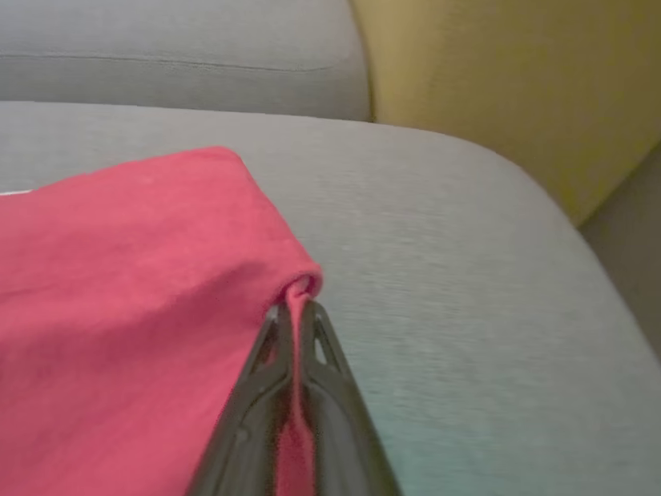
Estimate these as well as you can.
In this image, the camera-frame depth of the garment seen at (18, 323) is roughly 5.7 in.
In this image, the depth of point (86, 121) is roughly 10.7 in.
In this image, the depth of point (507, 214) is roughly 11.2 in.
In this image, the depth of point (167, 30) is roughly 16.6 in.
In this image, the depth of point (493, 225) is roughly 10.6 in.
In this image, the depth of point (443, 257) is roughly 9.2 in.
